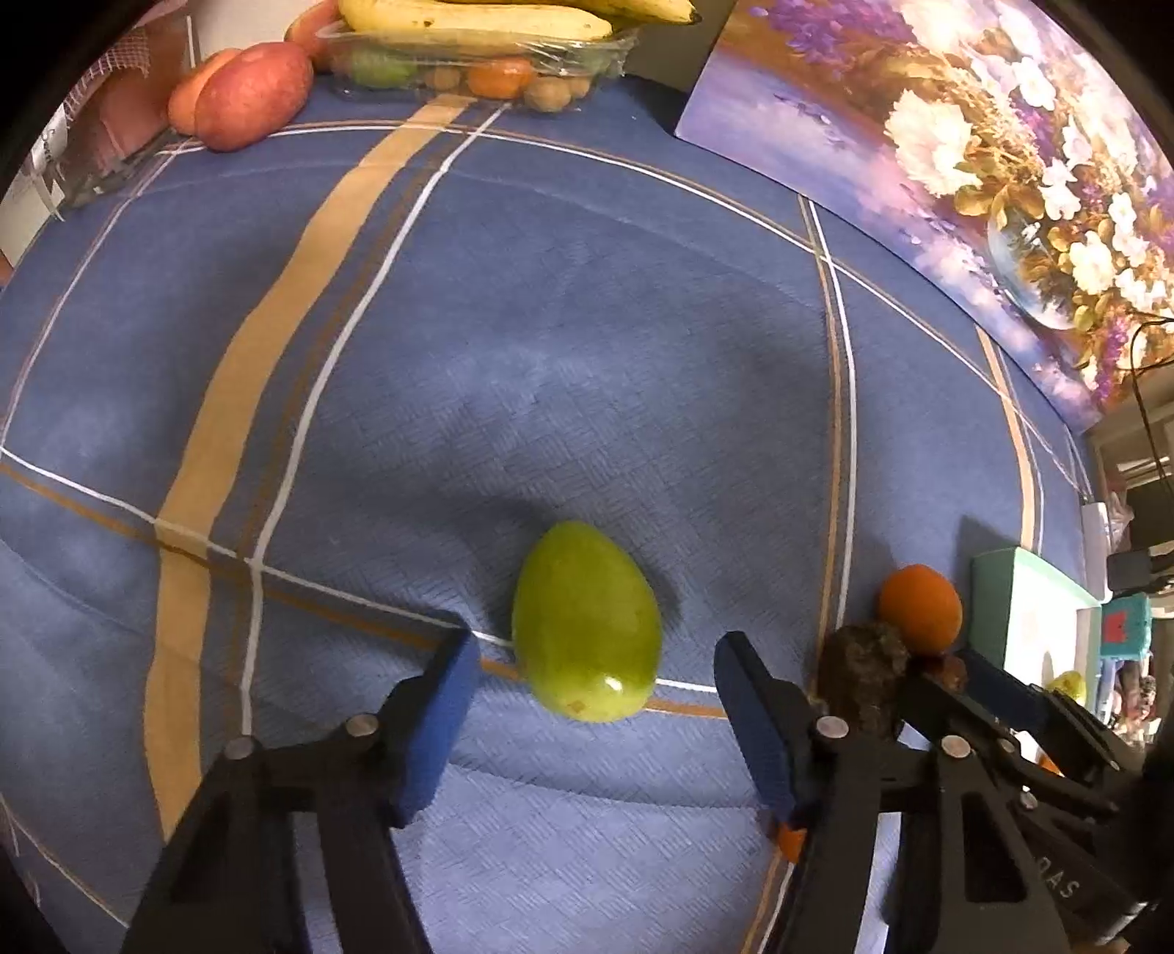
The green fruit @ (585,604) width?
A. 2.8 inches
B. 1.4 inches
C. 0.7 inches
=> B.
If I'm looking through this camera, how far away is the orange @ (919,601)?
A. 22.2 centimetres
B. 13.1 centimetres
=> B.
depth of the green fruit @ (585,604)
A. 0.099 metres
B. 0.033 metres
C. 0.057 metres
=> A.
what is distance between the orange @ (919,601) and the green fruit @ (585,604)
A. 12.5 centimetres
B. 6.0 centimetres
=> A.
